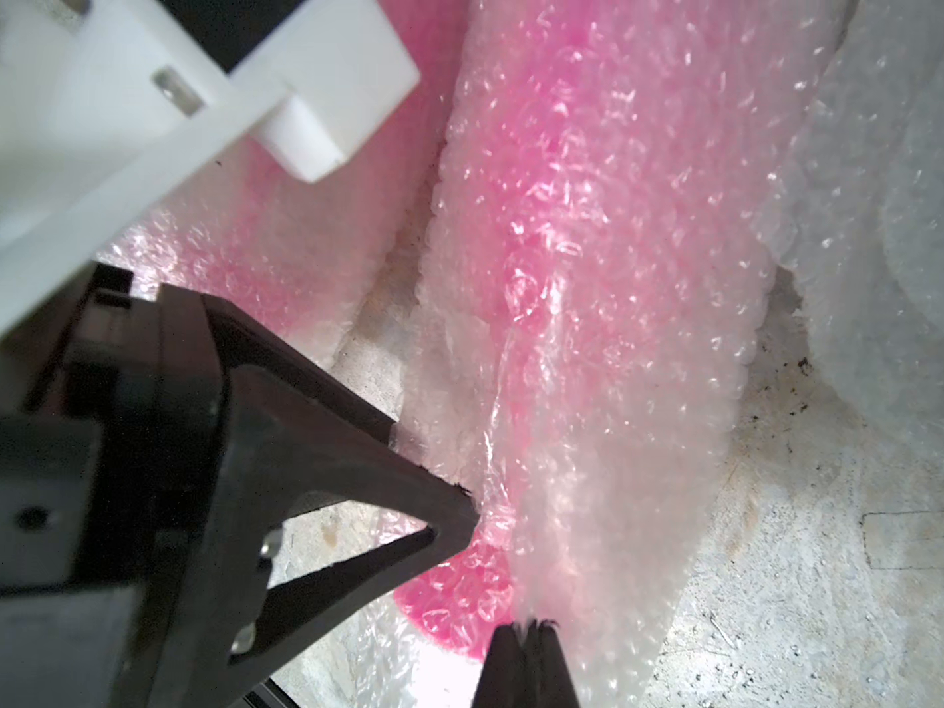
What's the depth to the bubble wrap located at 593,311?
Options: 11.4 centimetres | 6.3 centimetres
11.4 centimetres
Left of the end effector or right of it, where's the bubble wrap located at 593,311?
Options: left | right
right
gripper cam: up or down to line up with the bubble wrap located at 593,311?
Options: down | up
up
